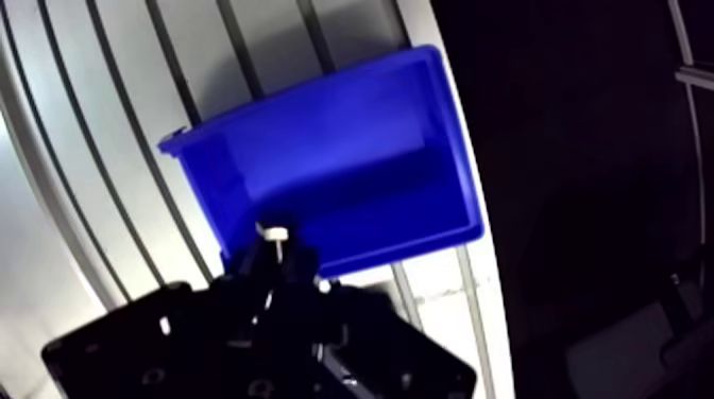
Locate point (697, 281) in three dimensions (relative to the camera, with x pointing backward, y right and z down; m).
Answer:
(-0.802, 0.940, 0.194)

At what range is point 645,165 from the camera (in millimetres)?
1161

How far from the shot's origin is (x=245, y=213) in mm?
280

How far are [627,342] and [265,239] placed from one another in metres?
1.12

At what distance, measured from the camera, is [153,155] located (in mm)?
278

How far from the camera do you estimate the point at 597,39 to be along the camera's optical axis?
101.0 centimetres

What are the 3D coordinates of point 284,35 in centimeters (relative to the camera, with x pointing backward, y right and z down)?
(-23.9, -4.3, -11.1)

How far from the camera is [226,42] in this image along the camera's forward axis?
0.796 ft

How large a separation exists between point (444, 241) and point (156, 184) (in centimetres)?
21.6

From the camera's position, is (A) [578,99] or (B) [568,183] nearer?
(A) [578,99]

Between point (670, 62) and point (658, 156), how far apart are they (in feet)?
1.13

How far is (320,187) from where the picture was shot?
27.7 centimetres

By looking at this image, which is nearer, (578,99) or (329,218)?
(329,218)

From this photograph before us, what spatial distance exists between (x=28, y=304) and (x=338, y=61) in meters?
0.42

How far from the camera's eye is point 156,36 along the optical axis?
0.24 metres

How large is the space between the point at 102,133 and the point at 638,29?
143.3 cm

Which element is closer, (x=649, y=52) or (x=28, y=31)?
(x=28, y=31)

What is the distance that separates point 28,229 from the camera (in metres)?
0.30

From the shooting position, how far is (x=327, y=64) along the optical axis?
252mm

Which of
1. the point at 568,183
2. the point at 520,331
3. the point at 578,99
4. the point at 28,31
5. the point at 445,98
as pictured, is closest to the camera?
the point at 445,98

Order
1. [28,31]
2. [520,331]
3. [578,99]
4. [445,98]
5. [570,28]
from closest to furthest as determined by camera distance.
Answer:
[445,98] → [28,31] → [570,28] → [578,99] → [520,331]

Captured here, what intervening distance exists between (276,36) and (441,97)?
121 mm

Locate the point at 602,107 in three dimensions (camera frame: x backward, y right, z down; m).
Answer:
(-1.095, 0.800, -0.330)
